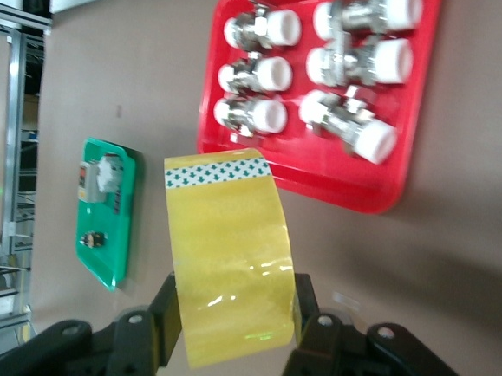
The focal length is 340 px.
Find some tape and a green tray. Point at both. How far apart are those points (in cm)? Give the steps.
Tape: pixel (228, 228), depth ≈ 13.5 cm
Green tray: pixel (104, 261), depth ≈ 84.7 cm
Offset in the image plane ≈ 44.4 cm
Depth offset = 84.7 - 13.5 = 71.2 cm
Straight-line distance = √(offset in the image plane² + depth offset²) = √(44.4² + 71.2²) = 83.9 cm
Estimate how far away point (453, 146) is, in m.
0.313
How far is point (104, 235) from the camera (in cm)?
85.0
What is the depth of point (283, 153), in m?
0.449
